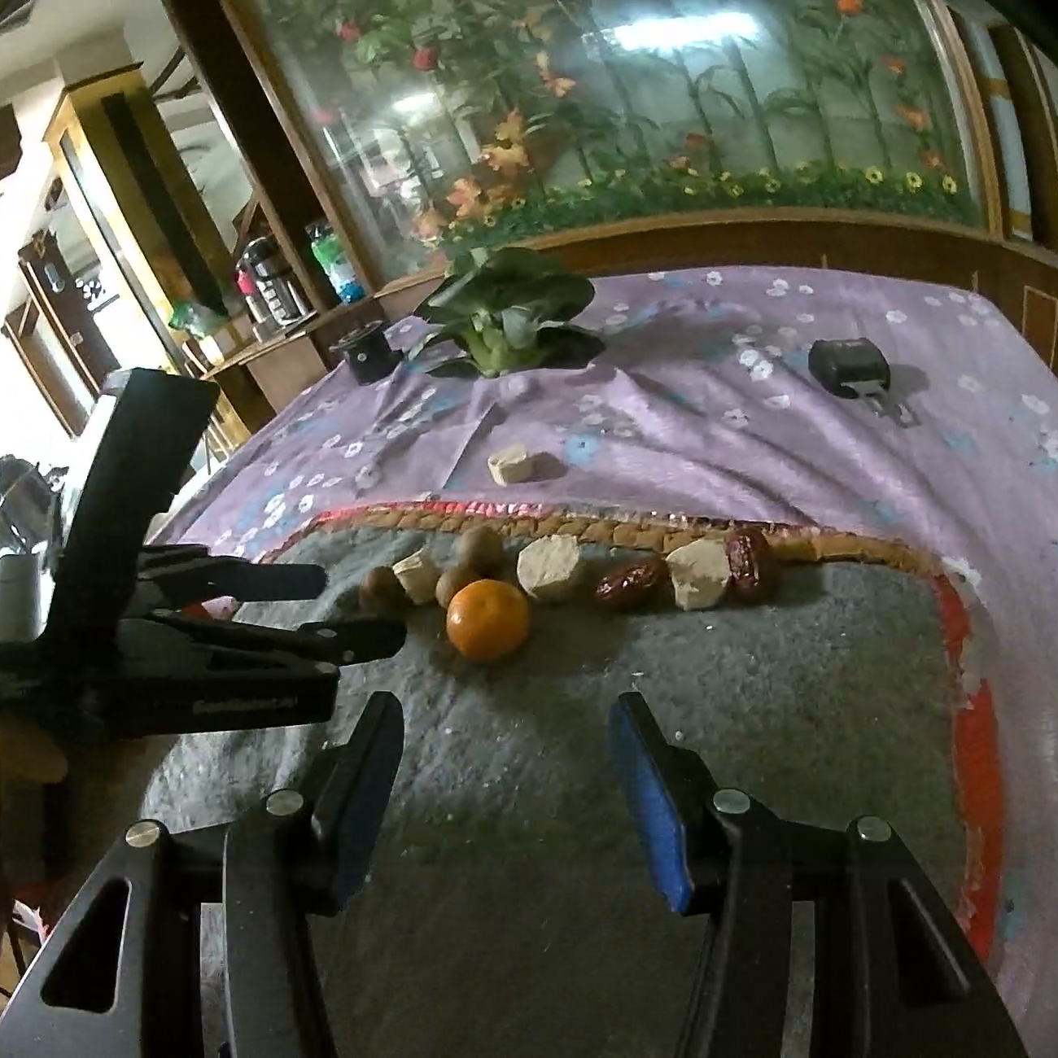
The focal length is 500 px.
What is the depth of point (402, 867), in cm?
15.2
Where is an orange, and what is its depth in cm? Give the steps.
Pixel: (487, 626)
Edges: (447, 620), (529, 620)
Size in pixels = 529 - 447 = 82 px
Actual size ≈ 3.1 cm
Distance = focal length × actual size / size in pixels = 500 × 3.1 / 82 = 18.9 cm
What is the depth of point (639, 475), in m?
0.254
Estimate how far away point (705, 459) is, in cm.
24.5
